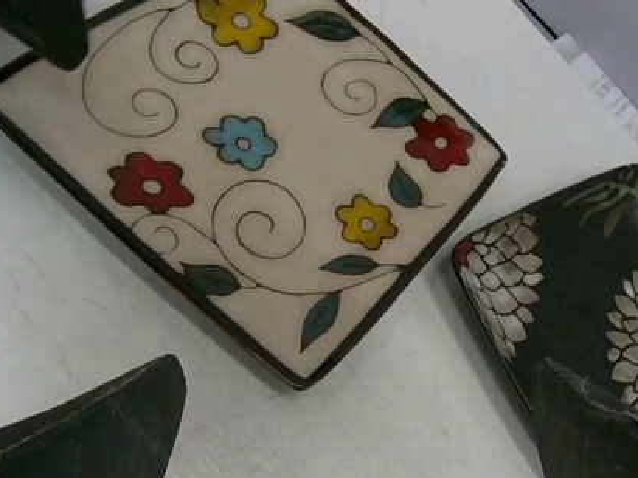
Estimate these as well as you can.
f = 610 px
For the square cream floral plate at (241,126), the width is twenty-one centimetres.
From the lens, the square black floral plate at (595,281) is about thirty-nine centimetres away.
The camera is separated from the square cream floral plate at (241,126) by thirty-three centimetres.
